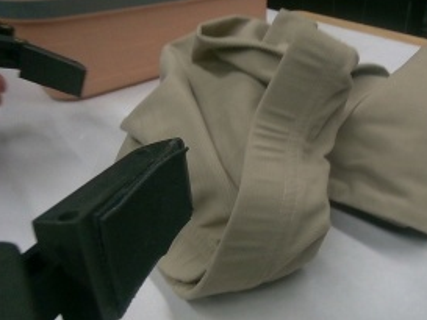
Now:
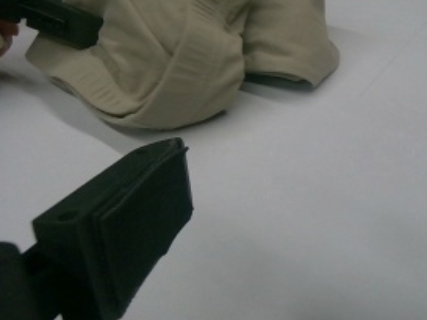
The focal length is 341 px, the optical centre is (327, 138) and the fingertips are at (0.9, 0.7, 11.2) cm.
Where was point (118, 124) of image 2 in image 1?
[188, 295]
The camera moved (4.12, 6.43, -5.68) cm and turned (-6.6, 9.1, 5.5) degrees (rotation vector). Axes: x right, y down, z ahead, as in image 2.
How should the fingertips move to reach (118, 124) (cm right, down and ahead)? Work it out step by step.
Match in image 1: (188, 295)
Lens distortion: small
Without the rotation = (188, 295) rotated by (6.6, -9.1, -5.5) degrees = (144, 275)
Shift in y = 275 - 124 = 151 px
Pixels from centre = 275 - 138 = 137 px
Depth = (focal length * move down - pixels from centre * move ahead) / shift = (341 * 6.43 - 137 * (-5.68)) / 151 = (2192.63 - (-778.16)) / 151 = 2970.79 / 151 = 19.7 cm
Right of the camera ≈ -12.2 cm
Down from the camera ≈ -0.9 cm
From the fingertips = (right, down, depth) - fingertips = (-12.2, -0.9, 19.7) - (0.9, 0.7, 11.2) = (-13.1, -1.6, 8.5) cm
Between the fingers? no
